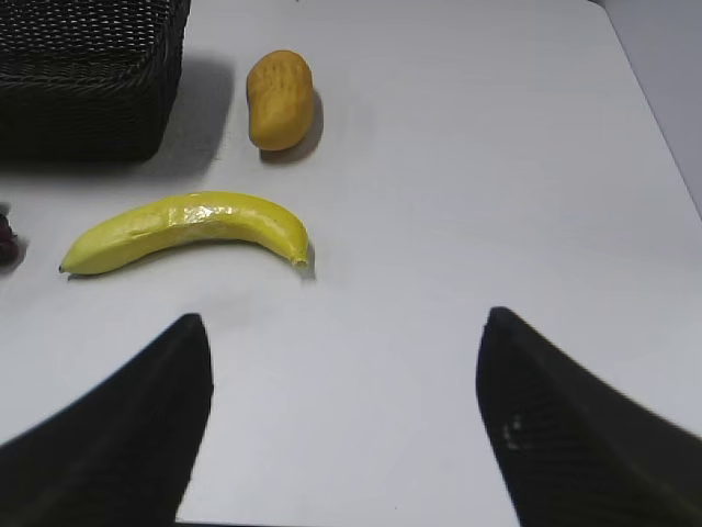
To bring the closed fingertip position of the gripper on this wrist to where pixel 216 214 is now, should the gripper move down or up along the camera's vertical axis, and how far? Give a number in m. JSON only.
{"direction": "up", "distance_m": 0.047}

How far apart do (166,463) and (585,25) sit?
25.76 inches

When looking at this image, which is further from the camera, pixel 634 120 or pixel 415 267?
pixel 634 120

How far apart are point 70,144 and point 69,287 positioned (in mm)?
127

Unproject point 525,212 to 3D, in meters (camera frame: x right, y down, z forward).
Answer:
(0.141, -0.025, 0.440)

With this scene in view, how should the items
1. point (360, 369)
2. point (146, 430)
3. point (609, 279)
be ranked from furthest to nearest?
point (609, 279) → point (360, 369) → point (146, 430)

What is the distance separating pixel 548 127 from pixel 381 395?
0.306 m

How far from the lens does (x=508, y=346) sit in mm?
102

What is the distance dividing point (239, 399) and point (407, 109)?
1.032 feet

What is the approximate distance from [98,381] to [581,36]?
1.887ft

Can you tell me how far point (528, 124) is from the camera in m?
0.506

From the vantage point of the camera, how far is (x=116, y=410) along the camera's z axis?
0.081 metres

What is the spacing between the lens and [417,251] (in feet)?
1.365

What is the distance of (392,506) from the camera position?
307 millimetres

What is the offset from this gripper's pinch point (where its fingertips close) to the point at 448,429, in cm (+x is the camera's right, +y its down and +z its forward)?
(5.9, 8.9, 21.2)

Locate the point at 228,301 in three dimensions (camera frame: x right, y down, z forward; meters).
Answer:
(-0.090, 0.042, 0.388)

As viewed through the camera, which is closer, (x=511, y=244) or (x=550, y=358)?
(x=550, y=358)

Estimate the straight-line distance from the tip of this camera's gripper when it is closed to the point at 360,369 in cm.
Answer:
24.3

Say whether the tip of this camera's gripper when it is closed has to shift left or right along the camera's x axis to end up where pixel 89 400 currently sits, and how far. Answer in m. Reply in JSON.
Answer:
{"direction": "left", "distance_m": 0.040}

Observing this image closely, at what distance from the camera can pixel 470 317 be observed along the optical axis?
1.250ft

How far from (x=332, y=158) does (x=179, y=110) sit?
16.1 centimetres

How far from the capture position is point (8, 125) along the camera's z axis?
1.397ft

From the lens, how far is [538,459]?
0.301 feet

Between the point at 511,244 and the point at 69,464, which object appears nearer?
the point at 69,464

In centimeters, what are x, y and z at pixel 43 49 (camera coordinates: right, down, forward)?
(-30.9, -19.3, 54.0)

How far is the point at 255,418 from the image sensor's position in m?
0.336

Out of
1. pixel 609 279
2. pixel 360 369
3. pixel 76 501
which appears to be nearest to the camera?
pixel 76 501
